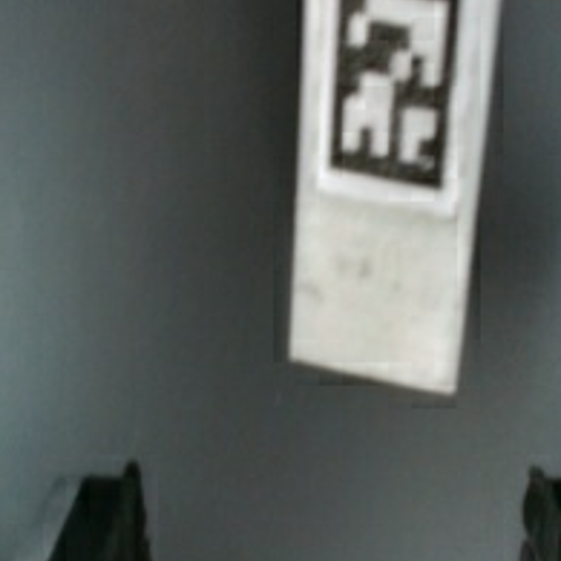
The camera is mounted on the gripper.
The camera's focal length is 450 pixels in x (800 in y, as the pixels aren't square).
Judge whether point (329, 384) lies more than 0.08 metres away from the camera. yes
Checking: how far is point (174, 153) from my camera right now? 0.109 metres
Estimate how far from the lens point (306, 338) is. 0.083 metres
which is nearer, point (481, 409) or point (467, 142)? point (467, 142)
